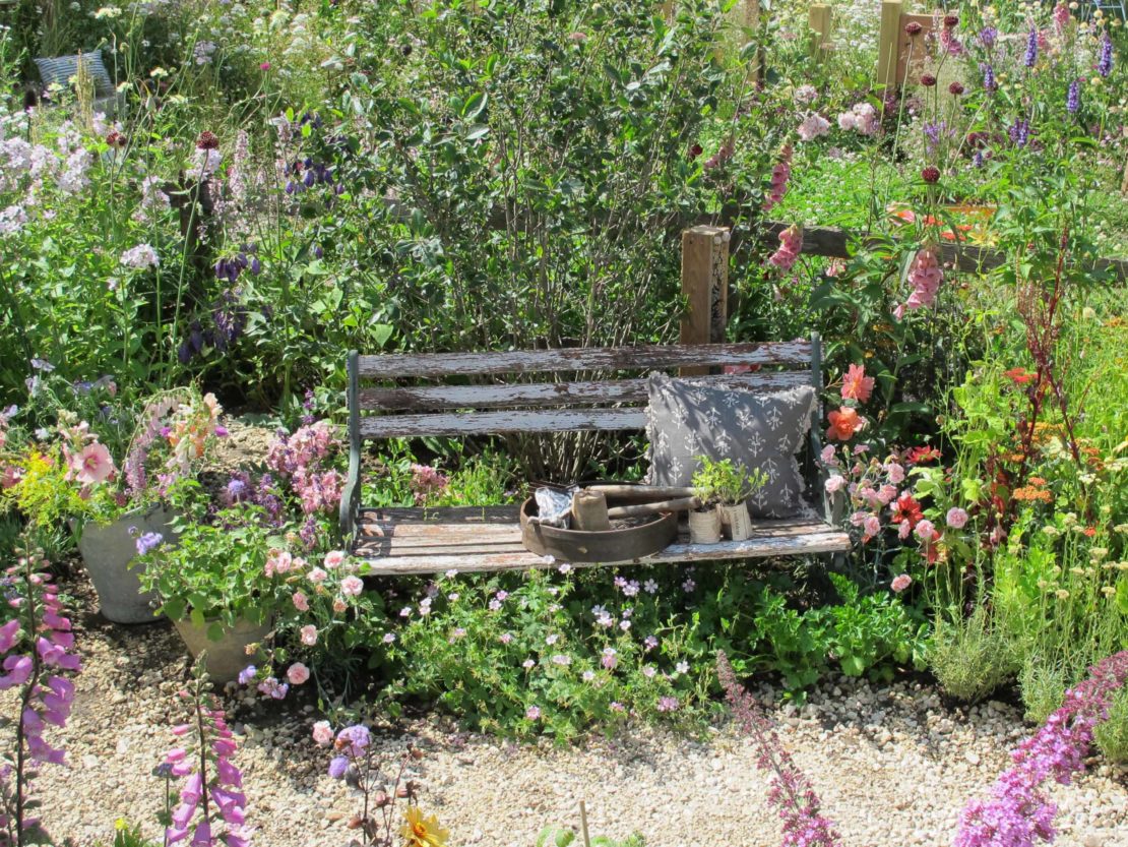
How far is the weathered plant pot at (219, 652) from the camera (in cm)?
369.7
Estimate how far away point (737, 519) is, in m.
3.887
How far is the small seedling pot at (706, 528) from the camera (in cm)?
387.7
